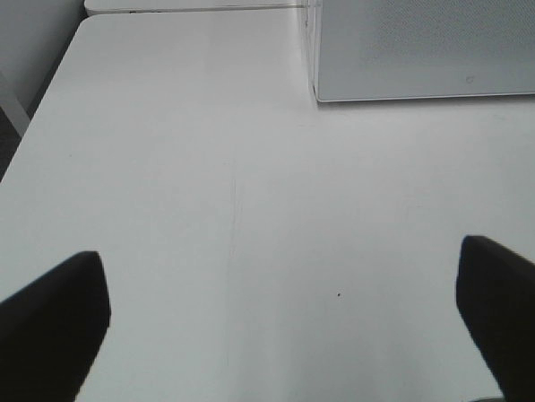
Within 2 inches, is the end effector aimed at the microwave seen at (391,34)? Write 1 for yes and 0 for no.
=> 0
